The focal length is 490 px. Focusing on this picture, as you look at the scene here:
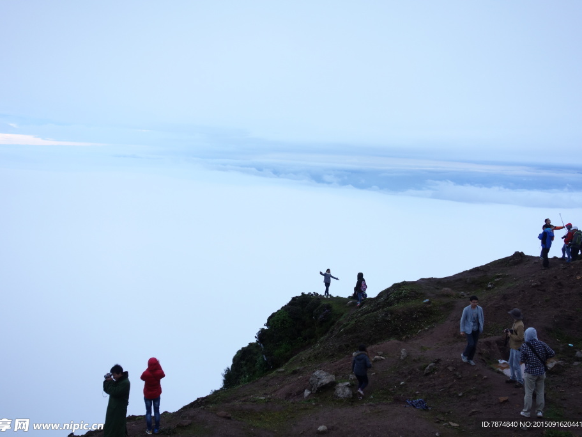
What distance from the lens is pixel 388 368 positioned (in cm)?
1625

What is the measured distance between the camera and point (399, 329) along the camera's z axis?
21.6 meters

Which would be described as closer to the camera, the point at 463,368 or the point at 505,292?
the point at 463,368

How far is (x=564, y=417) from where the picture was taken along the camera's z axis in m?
12.0

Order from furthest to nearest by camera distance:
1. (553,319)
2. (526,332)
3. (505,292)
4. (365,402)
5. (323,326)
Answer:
1. (323,326)
2. (505,292)
3. (553,319)
4. (365,402)
5. (526,332)

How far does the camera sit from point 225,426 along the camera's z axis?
12.7 meters

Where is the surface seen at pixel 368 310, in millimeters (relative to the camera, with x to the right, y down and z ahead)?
(4023, 4785, 25413)

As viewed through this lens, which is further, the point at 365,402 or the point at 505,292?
the point at 505,292

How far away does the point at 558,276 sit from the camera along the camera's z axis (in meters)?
20.9

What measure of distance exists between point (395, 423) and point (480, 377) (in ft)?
11.2

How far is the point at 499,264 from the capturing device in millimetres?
27570

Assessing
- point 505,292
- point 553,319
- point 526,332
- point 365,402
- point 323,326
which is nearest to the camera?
point 526,332

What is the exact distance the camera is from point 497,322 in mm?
19153

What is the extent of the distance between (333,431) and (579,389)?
7.03 meters

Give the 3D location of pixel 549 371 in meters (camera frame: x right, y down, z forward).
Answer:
(8.04, 4.76, 15.18)

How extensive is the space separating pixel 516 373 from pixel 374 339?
8764 mm

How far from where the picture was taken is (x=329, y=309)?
95.8 feet

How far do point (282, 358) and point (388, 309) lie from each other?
791 centimetres

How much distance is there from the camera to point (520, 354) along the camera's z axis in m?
12.3

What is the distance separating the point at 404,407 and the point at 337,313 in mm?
14921

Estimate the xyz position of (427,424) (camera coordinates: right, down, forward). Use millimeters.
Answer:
(3472, 5222, 12394)

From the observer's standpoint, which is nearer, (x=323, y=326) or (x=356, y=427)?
(x=356, y=427)

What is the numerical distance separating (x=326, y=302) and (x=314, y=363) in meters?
8.87
